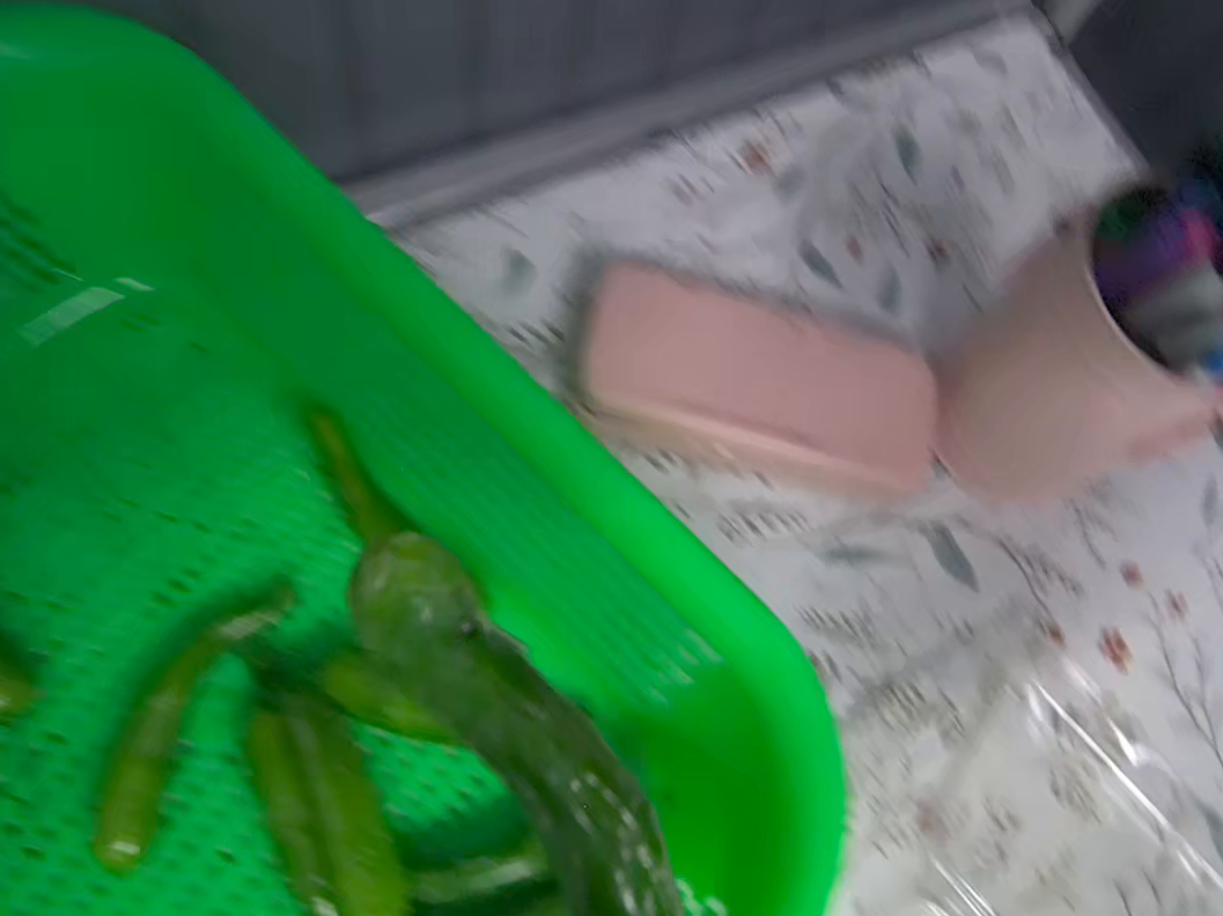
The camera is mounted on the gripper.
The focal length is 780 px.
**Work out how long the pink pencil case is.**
0.161 metres.

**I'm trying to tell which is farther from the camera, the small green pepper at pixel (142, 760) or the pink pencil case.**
The pink pencil case.

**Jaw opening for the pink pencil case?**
0.073 metres.

